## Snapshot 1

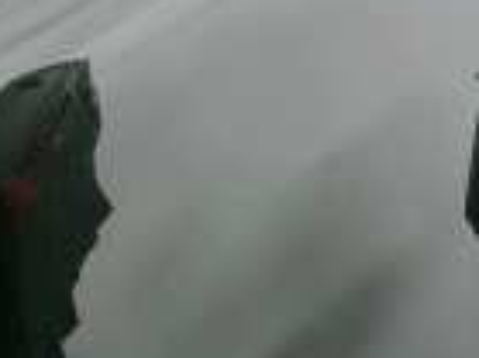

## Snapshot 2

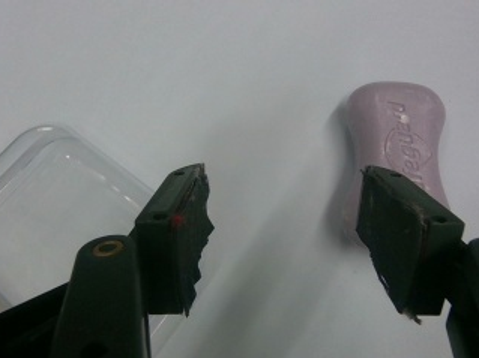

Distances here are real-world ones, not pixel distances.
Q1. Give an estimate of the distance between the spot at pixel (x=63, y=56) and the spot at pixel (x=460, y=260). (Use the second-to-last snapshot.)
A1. The actual distance between the spot at pixel (x=63, y=56) and the spot at pixel (x=460, y=260) is close to 3.1 inches.

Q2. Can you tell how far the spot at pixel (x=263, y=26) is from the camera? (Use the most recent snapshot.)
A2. Measured from the camera, the spot at pixel (x=263, y=26) is 8.9 inches away.

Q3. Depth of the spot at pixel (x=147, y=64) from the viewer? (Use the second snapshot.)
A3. Seen from the camera, the spot at pixel (x=147, y=64) lies at a depth of 8.9 inches.

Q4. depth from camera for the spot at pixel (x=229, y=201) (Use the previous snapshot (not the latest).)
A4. Looking through the camera, the spot at pixel (x=229, y=201) is about 5.0 inches away.

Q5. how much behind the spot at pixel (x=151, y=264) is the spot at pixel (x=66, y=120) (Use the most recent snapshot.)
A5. Measured from the camera, the spot at pixel (x=66, y=120) sits behind the spot at pixel (x=151, y=264) by 5.6 inches.

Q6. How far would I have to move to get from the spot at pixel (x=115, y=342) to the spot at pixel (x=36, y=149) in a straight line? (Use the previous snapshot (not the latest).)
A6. The distance separating the spot at pixel (x=115, y=342) and the spot at pixel (x=36, y=149) is roughly 1.9 inches.

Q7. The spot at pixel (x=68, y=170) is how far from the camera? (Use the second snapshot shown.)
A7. The spot at pixel (x=68, y=170) is at a depth of 8.1 inches.

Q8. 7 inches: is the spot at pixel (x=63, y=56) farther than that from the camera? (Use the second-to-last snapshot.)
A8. no

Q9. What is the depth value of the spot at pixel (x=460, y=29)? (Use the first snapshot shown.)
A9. The photo places the spot at pixel (x=460, y=29) at a depth of 5.6 inches.

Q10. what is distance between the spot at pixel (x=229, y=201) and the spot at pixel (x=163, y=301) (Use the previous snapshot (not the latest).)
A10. The distance separating the spot at pixel (x=229, y=201) and the spot at pixel (x=163, y=301) is roughly 0.8 inches.

